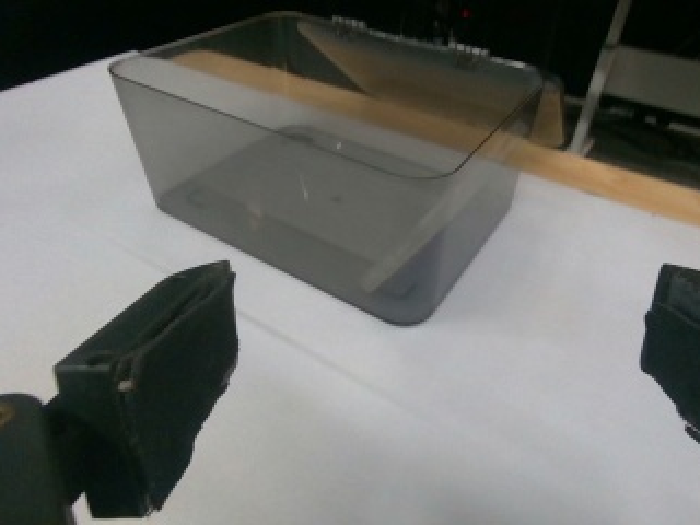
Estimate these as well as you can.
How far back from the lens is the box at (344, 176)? about 0.221 metres
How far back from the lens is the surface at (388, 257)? about 0.239 metres
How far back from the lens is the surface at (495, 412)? about 0.227 metres
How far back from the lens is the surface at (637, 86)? about 1.426 metres
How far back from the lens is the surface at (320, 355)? about 0.255 metres
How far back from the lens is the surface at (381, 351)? about 0.256 metres
